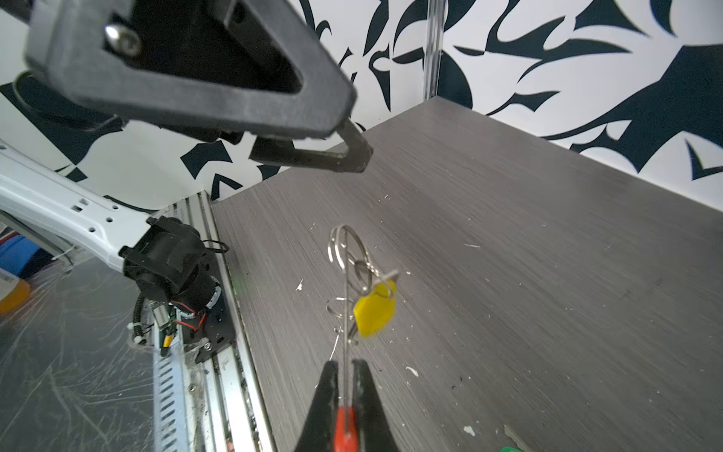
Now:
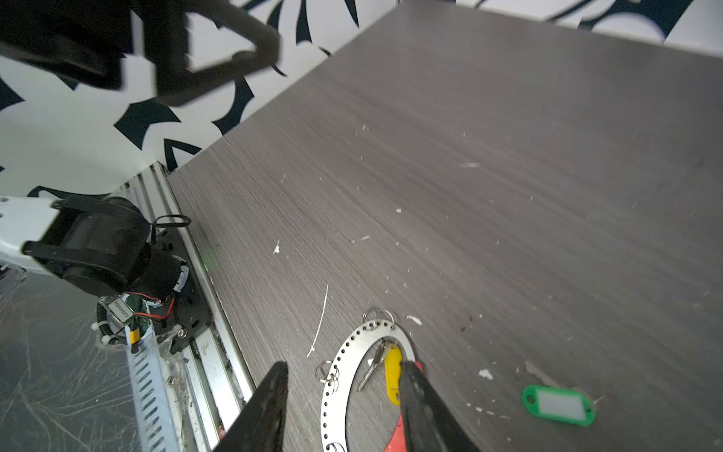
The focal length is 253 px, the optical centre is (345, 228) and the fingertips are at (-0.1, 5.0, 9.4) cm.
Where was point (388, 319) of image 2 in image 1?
[390, 366]
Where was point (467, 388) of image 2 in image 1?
[452, 441]
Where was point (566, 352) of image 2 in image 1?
[539, 423]
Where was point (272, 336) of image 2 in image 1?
[286, 364]
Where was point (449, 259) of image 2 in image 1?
[447, 323]
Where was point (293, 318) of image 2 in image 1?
[306, 351]
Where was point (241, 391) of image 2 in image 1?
[252, 408]
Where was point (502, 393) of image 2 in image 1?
[482, 449]
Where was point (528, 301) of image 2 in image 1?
[511, 372]
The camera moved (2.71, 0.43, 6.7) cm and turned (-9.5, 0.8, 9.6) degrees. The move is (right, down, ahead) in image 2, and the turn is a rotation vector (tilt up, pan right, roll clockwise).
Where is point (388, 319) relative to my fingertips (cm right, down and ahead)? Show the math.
In image 1: (390, 366)
Lens distortion: small, but non-square pixels can throw off triangulation
Estimated depth ≈ 28.0 cm
Right of the camera ≈ 4.8 cm
Down from the camera ≈ 9.4 cm
Offset = (right, down, depth) − fingertips = (4.8, 9.4, 28.0) − (-0.1, 5.0, 9.4) = (4.9, 4.4, 18.6) cm
Is that point where the fingertips would close? no
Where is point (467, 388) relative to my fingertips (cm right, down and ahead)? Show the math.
In image 1: (452, 441)
Lens distortion: small, but non-square pixels can throw off triangulation
Estimated depth ≈ 23.3 cm
Right of the camera ≈ 11.3 cm
Down from the camera ≈ 13.9 cm
Offset = (right, down, depth) − fingertips = (11.3, 13.9, 23.3) − (-0.1, 5.0, 9.4) = (11.4, 8.9, 13.9) cm
Is that point where the fingertips would close? no
